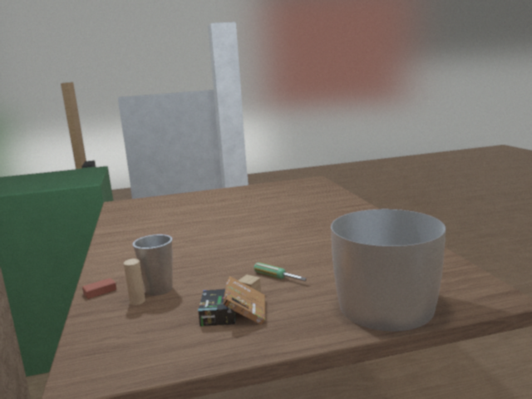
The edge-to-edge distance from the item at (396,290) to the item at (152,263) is 30 cm.
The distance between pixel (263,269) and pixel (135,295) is 24 cm.
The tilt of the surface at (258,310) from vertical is 56°.
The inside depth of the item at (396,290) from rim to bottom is 13 cm.
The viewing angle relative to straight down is 74°.
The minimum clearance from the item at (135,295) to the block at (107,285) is 6 cm.
